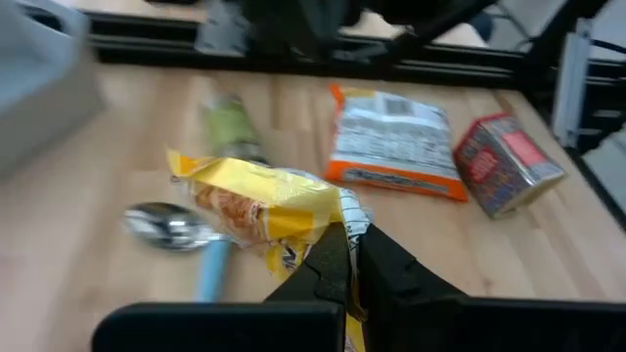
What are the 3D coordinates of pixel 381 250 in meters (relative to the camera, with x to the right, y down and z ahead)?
(0.017, 0.018, 0.081)

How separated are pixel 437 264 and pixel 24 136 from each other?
360 mm

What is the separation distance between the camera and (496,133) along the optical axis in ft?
0.954

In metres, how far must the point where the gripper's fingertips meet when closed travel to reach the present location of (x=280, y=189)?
0.030

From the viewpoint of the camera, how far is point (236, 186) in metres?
0.132

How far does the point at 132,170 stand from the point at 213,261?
121 millimetres

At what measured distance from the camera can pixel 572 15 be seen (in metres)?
0.378

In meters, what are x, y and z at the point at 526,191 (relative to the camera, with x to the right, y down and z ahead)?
(0.182, 0.010, 0.270)

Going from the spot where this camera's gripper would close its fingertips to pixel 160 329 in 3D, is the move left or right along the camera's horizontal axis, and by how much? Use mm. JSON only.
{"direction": "left", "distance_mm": 28}

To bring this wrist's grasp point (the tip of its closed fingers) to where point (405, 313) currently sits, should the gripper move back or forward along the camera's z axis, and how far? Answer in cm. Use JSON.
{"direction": "back", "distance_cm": 5.8}

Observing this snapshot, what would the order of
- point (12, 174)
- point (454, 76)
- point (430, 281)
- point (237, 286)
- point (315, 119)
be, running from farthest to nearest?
point (454, 76) > point (315, 119) > point (12, 174) > point (237, 286) > point (430, 281)

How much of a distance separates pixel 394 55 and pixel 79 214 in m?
0.371

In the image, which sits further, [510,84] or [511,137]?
[510,84]

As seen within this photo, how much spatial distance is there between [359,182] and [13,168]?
0.296 meters

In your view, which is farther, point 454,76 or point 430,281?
point 454,76

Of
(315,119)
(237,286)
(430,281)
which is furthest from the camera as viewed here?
(315,119)

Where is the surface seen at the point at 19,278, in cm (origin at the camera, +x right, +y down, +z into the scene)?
(-20.5, 6.8, 21.6)

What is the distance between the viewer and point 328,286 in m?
0.063

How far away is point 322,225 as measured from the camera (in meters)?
0.110

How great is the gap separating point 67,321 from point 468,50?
1.794 feet

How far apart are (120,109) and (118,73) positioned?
0.059 meters

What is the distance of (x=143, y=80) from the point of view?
351mm

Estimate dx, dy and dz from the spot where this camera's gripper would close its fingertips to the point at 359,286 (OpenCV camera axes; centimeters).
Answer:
(0.1, 0.9, -2.7)

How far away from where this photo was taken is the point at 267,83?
38.1 cm

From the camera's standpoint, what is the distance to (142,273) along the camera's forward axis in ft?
0.756

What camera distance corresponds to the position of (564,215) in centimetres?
32.9

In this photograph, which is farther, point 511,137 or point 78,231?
point 511,137
